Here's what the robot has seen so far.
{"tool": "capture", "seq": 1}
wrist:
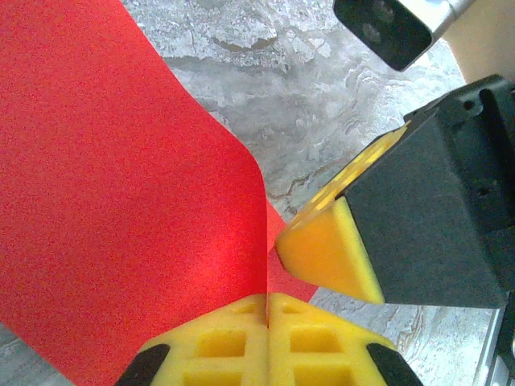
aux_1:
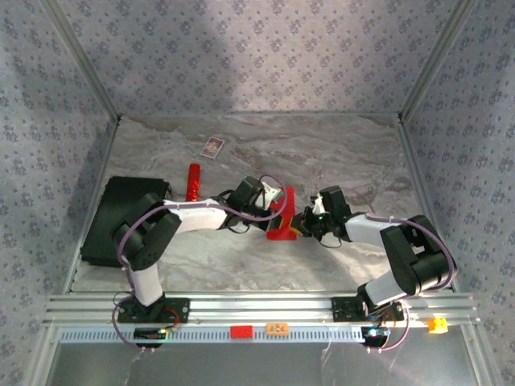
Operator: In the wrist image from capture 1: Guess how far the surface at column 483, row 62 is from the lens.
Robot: 111 mm
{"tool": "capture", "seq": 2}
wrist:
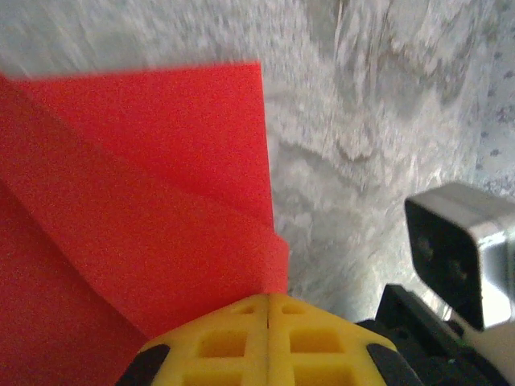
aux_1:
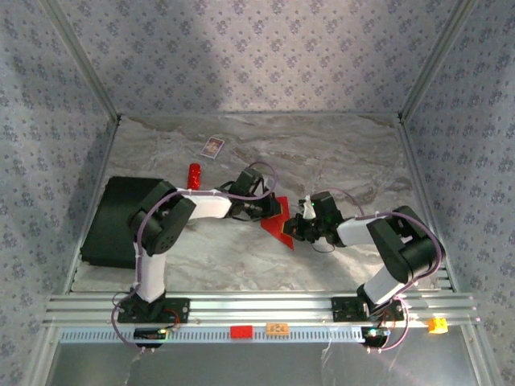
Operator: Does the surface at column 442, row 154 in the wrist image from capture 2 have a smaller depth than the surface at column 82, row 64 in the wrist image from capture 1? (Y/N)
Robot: N
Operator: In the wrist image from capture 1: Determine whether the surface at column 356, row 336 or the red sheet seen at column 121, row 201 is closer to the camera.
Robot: the surface at column 356, row 336
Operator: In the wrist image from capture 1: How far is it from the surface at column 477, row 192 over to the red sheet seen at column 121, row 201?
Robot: 117 mm
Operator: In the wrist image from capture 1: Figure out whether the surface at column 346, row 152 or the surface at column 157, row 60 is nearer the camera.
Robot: the surface at column 157, row 60
